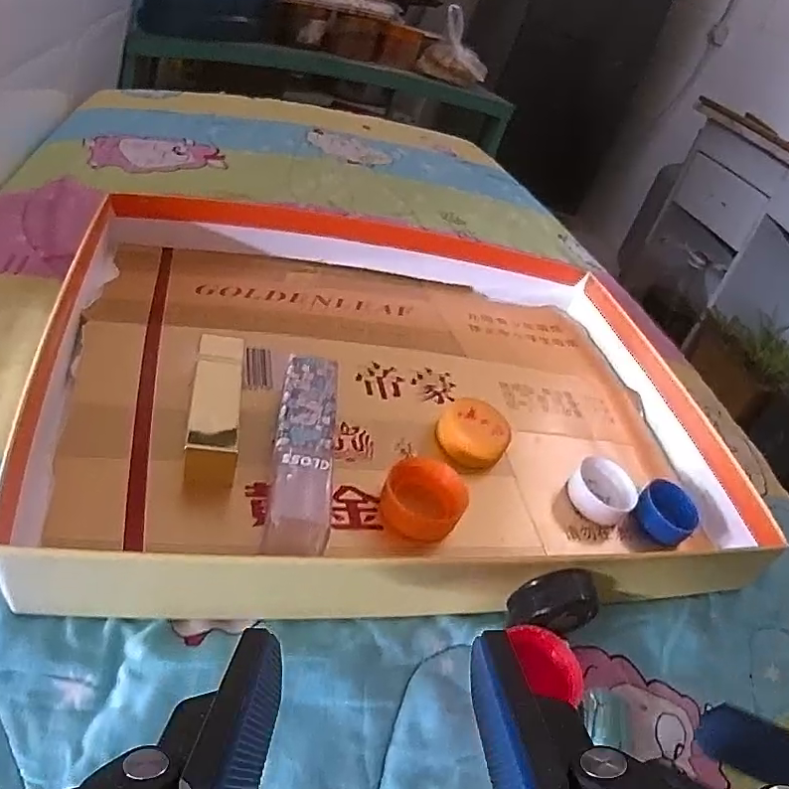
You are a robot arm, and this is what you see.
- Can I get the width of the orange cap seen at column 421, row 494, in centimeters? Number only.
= 3.0
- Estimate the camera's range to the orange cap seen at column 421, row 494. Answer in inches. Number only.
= 8.7
